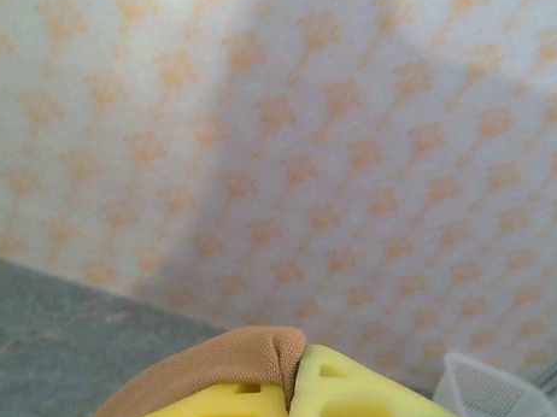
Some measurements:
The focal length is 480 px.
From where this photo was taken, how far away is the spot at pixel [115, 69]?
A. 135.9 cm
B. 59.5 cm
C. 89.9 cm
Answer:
B
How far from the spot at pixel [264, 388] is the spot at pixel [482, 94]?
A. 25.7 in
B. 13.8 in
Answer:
A
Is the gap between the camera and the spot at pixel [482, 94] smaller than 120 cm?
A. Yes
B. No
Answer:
A
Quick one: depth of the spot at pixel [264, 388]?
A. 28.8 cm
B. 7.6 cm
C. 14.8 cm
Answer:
B
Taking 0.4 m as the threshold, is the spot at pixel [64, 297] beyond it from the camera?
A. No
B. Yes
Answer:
B
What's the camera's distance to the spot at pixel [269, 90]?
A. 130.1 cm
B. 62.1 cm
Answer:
B
